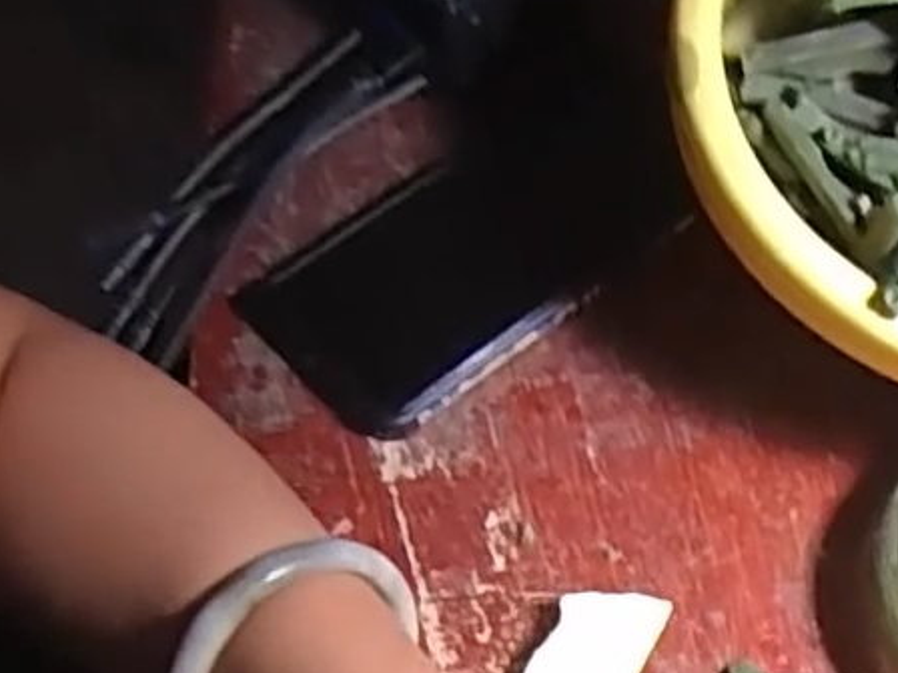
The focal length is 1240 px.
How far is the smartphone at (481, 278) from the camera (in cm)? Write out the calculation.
Edges: (299, 380), (663, 129)
Physical size across the line of sight ≈ 15.2 cm
Apparent size = √((663 - 299)² + (380 - 129)²) = 442 px
Depth = focal length × physical size / apparent size = 1240 × 15.2 / 442 = 42.6 cm
